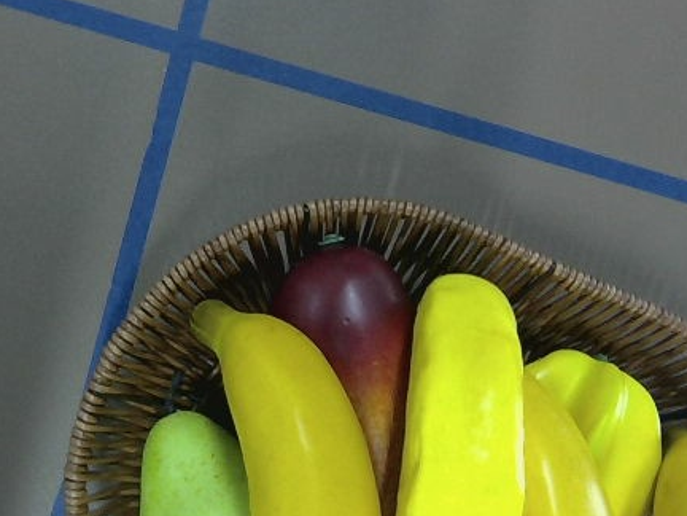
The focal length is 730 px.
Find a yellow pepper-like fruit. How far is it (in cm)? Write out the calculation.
Position in the image: (461, 473)
Edges: (402, 463), (522, 476)
Span in pixels = sqrt((522 - 402)**2 + (476 - 463)**2) = 121 px
Real span ~ 3.6 cm
Depth = focal length * real span / span in pixels = 730 * 3.6 / 121 = 21.7 cm
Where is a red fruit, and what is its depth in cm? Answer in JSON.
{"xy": [345, 298], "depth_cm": 27.9}
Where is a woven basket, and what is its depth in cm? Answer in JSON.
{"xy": [155, 370], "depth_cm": 30.6}
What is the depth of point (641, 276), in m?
0.348
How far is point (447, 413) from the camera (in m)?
0.229
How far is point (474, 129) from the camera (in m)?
0.338
